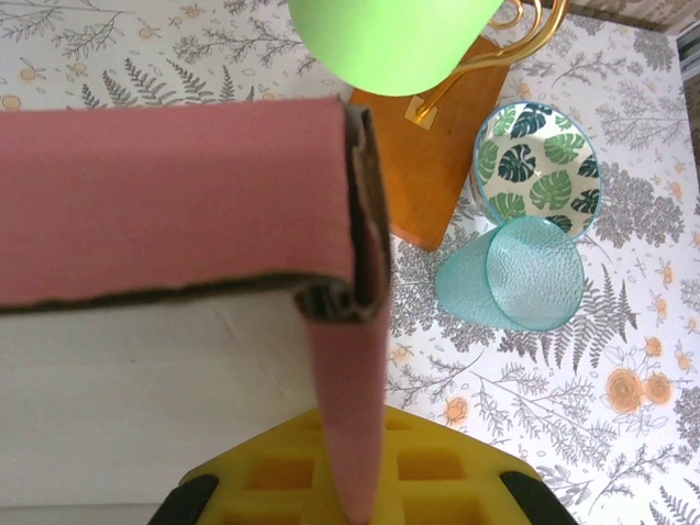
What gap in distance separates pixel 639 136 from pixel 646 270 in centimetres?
14.8

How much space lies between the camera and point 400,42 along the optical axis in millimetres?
160

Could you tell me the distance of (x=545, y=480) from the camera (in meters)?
0.363

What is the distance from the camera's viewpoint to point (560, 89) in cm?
44.0

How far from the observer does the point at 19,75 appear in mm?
310

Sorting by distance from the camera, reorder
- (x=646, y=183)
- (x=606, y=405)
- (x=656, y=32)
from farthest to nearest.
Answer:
(x=656, y=32) → (x=646, y=183) → (x=606, y=405)

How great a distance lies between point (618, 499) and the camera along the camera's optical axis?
0.378 metres

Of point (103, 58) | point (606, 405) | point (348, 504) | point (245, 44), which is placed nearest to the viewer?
point (348, 504)

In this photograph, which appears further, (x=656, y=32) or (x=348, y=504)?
(x=656, y=32)

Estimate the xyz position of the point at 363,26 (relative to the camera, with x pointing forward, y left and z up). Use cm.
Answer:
(15.7, -0.5, 8.7)

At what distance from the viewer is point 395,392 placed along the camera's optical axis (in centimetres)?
34.2

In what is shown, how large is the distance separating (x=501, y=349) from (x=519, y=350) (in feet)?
0.059

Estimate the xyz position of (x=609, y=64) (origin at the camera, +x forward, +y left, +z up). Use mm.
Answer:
(463, -284, 217)

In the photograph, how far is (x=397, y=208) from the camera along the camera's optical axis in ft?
1.149

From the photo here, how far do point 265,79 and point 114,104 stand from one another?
11.8cm

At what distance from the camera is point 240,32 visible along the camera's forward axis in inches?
14.14

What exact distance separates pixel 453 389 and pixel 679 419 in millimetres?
244

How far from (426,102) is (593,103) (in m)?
0.217

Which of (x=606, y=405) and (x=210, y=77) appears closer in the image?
(x=210, y=77)

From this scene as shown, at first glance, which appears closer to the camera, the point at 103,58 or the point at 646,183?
the point at 103,58

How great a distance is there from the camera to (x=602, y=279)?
413 mm

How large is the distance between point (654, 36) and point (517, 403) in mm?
452

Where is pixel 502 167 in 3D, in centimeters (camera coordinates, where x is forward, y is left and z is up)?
(39.1, -14.0, 8.7)
